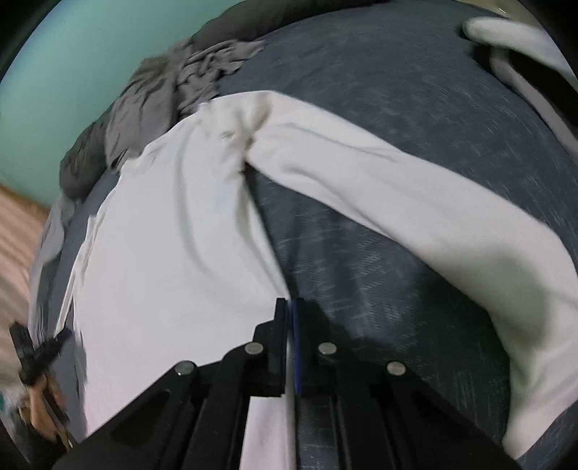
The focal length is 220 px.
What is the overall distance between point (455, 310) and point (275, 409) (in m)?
0.112

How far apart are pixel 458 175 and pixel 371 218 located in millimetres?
62

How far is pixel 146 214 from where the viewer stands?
10.04 inches

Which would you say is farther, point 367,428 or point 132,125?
point 132,125

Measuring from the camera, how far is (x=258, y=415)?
10.4 cm

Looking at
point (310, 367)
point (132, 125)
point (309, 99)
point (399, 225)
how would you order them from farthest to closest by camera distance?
point (132, 125)
point (309, 99)
point (399, 225)
point (310, 367)

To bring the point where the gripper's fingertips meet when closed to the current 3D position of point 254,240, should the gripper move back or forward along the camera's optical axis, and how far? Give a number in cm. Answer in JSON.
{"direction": "forward", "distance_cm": 2.6}

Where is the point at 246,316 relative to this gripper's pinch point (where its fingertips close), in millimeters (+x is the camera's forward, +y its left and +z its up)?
(7, 29, -8)

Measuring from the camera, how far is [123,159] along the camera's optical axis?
1.345 ft

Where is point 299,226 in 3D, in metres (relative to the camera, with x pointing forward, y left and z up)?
(0.149, -0.006, 0.014)

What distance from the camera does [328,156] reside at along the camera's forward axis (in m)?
0.133

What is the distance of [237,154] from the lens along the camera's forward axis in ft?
0.655

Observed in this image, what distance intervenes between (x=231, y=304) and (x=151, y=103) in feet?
1.700

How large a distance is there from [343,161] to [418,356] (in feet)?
0.382

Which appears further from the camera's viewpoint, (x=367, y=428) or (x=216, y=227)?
(x=216, y=227)

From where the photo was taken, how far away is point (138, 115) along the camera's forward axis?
0.368 meters

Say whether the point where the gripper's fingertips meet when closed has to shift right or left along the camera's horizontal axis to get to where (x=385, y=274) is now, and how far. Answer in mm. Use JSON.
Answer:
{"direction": "right", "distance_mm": 51}

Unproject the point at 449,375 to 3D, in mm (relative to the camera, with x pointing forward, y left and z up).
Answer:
(74, -77, -62)

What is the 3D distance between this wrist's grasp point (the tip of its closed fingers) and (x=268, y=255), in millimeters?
39

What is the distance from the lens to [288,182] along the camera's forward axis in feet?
0.539

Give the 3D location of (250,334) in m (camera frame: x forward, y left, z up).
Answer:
(0.130, 0.025, -0.055)

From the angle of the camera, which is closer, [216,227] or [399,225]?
[399,225]

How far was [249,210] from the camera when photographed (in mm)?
170

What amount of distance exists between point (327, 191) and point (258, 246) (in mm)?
60

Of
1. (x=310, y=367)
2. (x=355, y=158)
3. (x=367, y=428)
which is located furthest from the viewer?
(x=355, y=158)

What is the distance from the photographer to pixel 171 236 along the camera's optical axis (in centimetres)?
20.4

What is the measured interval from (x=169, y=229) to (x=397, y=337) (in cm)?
22.5
